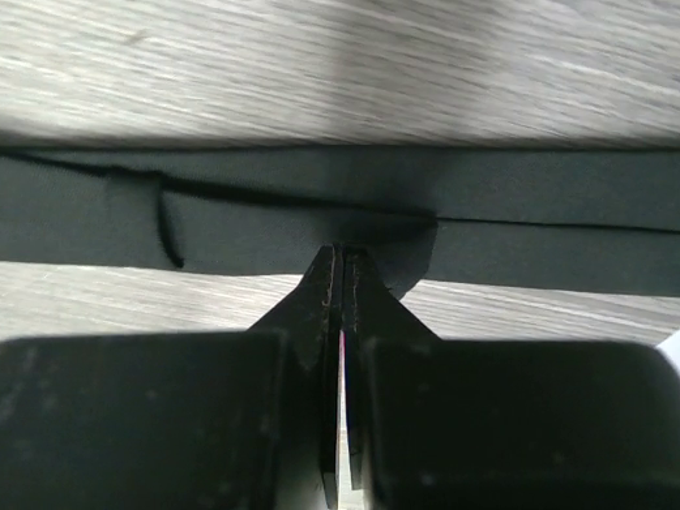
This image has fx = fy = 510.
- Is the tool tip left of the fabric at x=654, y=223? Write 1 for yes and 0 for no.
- 1
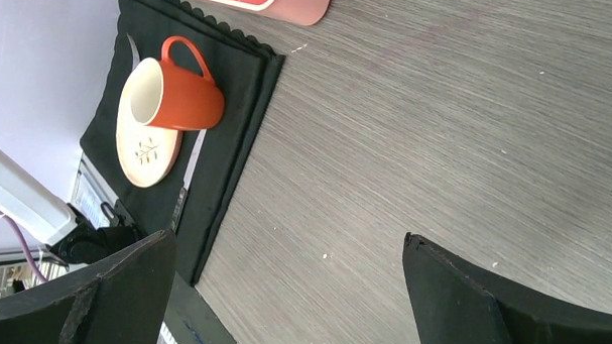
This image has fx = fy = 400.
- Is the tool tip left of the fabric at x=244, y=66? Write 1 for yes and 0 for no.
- 0
